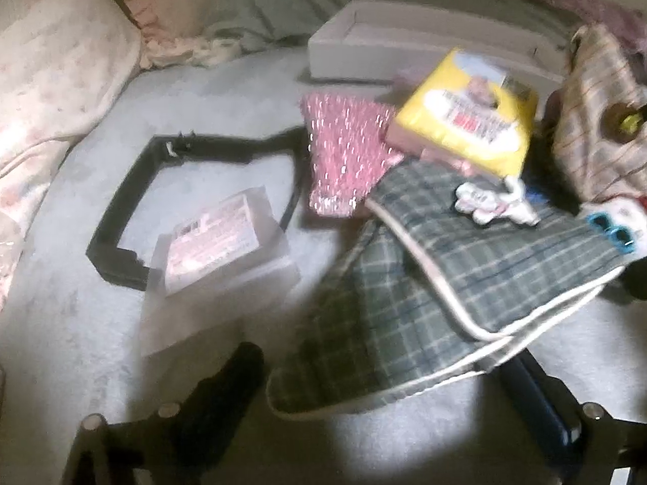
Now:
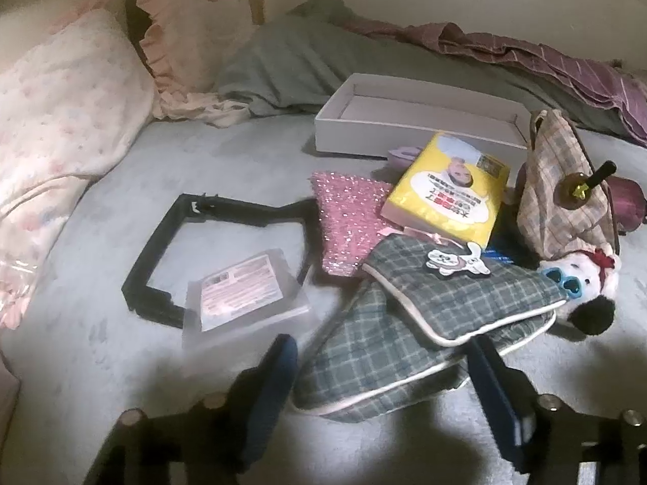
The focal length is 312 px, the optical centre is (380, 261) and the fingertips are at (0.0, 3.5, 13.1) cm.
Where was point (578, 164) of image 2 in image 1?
[628, 92]
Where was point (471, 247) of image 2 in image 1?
[511, 182]
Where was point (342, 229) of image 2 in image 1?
[336, 157]
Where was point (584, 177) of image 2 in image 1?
[635, 107]
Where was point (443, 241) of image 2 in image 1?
[471, 173]
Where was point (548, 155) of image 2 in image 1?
[593, 76]
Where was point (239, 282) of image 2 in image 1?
[210, 230]
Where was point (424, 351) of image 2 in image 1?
[456, 336]
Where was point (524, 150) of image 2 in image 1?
[550, 79]
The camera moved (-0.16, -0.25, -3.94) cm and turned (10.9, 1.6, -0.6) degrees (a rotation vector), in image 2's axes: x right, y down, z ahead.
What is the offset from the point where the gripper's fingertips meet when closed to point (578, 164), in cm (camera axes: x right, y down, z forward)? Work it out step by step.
Match in image 1: (628, 92)
Lens distortion: too large to triangulate
Estimated depth ≈ 15.6 cm
Right of the camera ≈ 12.1 cm
Down from the camera ≈ -5.9 cm
Offset = (right, down, depth) - fingertips = (12.1, -5.9, 15.6) - (0.0, 3.5, 13.1) = (12.1, -9.4, 2.5) cm
Is that point where the fingertips would close? no
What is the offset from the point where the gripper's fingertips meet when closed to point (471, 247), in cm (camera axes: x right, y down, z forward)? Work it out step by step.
Match in image 1: (511, 182)
Lens distortion: too large to triangulate
Estimated depth ≈ 15.7 cm
Right of the camera = (x - centre x) · depth / focal length = (471 - 380) · 15.7 / 312 = 4.6 cm
Down from the camera = (y - centre y) · depth / focal length = (247 - 261) · 15.7 / 312 = -0.7 cm
Offset = (right, down, depth) - fingertips = (4.6, -0.7, 15.7) - (0.0, 3.5, 13.1) = (4.6, -4.2, 2.6) cm
Is that point where the fingertips would close? no
